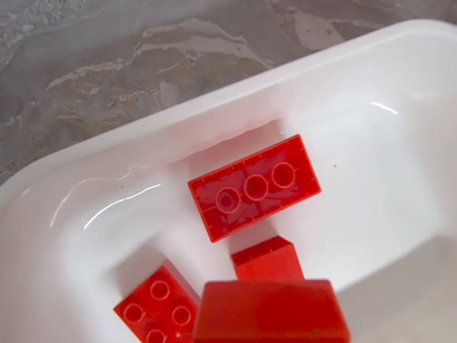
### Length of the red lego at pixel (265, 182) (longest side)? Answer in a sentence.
Taking its longest dimension, the red lego at pixel (265, 182) measures about 6.2 centimetres.

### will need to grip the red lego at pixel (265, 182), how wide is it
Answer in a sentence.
To fit around the red lego at pixel (265, 182), the fingers should spread 3.1 centimetres.

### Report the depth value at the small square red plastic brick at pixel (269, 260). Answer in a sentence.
The small square red plastic brick at pixel (269, 260) is at a depth of 16.5 centimetres.

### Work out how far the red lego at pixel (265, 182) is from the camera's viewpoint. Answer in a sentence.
From the lens, the red lego at pixel (265, 182) is about 17.4 centimetres away.

